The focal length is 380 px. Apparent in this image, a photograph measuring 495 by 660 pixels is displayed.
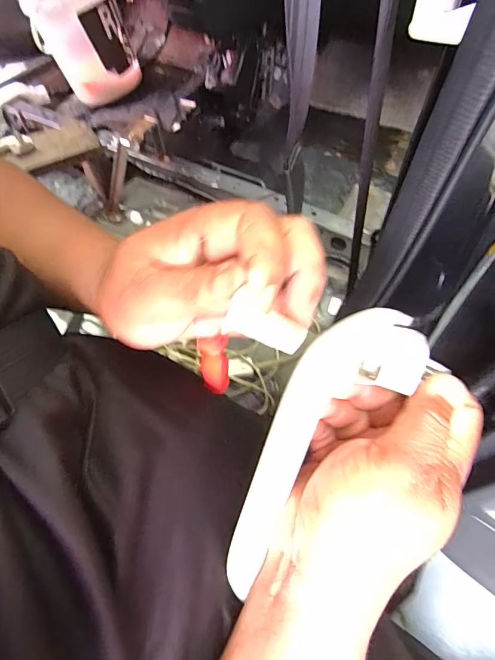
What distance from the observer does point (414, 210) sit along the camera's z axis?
0.297 m

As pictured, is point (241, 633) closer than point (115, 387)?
Yes

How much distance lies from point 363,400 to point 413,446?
0.174 feet

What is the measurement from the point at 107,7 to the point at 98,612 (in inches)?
64.46

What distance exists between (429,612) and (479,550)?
64.2 cm

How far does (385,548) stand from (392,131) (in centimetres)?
145.9

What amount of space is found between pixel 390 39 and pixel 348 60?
17.1 cm

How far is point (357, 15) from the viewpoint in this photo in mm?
1104

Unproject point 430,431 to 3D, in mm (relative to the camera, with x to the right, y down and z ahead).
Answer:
(86, 48, 180)

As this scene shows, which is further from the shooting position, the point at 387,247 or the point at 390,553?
the point at 387,247

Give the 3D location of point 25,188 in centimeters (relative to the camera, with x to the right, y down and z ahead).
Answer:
(-18.4, -11.7, 31.6)

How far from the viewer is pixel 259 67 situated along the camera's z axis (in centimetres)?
130.7

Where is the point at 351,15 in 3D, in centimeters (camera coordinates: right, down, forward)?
(30.5, -92.0, 111.3)

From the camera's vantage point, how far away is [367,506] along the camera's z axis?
0.168m

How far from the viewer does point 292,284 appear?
17.8cm

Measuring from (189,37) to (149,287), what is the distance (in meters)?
1.866

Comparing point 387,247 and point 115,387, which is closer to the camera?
point 115,387

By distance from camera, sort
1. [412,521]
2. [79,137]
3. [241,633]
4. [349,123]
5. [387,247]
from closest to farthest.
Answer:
[412,521] → [241,633] → [387,247] → [79,137] → [349,123]

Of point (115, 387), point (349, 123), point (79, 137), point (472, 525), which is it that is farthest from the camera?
point (349, 123)

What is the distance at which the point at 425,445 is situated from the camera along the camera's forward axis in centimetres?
17.6

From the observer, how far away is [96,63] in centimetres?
135.2

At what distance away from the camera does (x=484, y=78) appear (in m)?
0.205

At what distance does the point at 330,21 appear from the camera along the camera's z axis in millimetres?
1171
